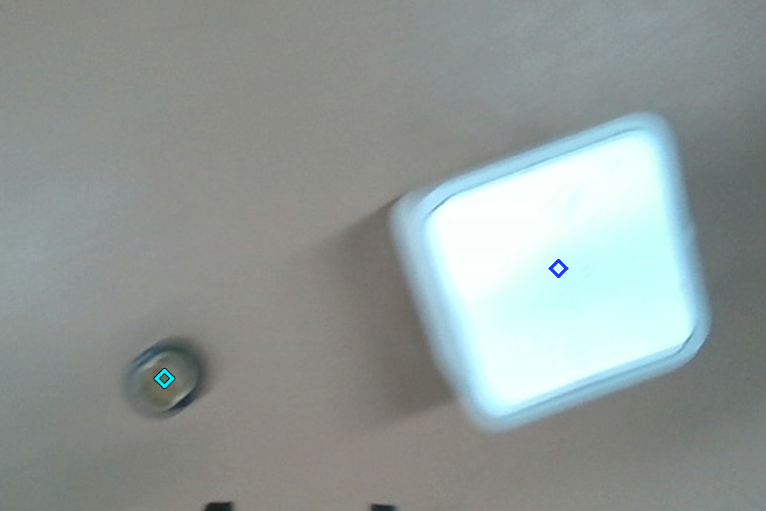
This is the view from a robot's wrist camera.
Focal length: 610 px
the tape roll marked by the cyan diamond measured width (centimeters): 6.8
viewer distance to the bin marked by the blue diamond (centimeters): 34.4
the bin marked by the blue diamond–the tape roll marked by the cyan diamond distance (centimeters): 29.7
